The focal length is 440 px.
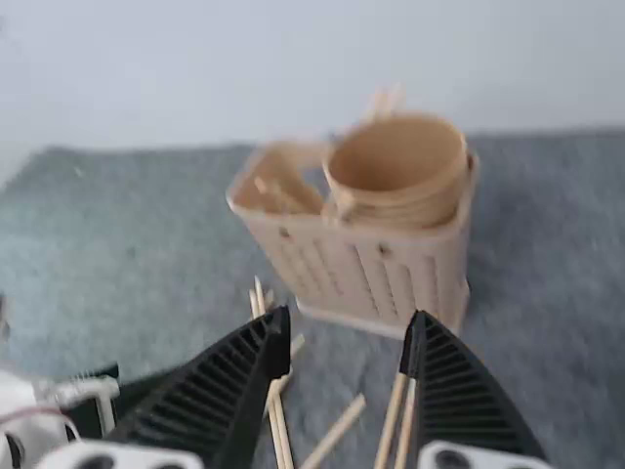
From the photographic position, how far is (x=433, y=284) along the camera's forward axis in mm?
288

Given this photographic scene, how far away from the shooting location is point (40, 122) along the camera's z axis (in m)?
0.649

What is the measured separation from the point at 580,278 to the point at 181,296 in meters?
0.362

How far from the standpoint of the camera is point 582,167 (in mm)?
423

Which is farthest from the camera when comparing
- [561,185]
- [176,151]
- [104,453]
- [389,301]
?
[176,151]

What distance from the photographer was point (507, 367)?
328 mm

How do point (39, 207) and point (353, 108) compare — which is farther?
point (39, 207)

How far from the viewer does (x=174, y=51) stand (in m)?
0.503

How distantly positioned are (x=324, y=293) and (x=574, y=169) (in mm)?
271

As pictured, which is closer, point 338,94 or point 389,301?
point 389,301

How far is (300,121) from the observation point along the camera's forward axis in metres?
0.551

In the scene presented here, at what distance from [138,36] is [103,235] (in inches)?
9.15

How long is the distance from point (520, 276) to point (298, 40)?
0.319 meters

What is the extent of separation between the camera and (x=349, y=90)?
0.500 metres

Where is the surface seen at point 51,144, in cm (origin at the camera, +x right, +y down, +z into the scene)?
(-42.1, -14.2, 68.6)

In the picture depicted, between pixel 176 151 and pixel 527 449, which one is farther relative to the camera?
pixel 176 151

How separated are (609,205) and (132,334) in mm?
457

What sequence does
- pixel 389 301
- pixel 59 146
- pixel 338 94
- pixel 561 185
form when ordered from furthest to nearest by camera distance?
pixel 59 146, pixel 338 94, pixel 561 185, pixel 389 301

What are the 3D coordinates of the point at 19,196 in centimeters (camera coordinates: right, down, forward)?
(-43.1, -5.5, 62.7)

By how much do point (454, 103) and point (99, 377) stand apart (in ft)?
1.406

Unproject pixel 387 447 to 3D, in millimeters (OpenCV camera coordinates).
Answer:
(46, 151, 315)

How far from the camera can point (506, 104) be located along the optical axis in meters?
0.473

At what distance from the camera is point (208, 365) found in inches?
3.83
